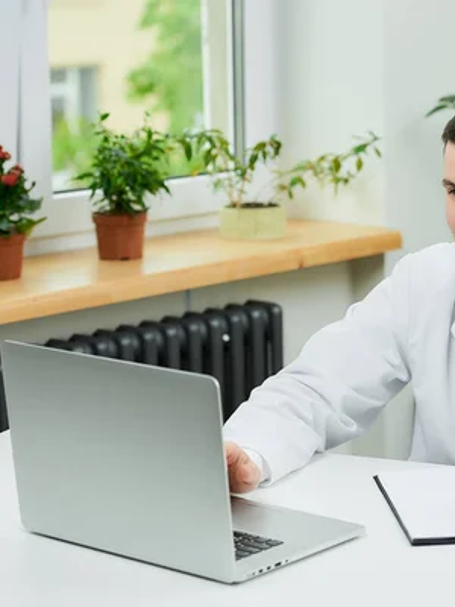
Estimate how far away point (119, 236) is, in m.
2.814
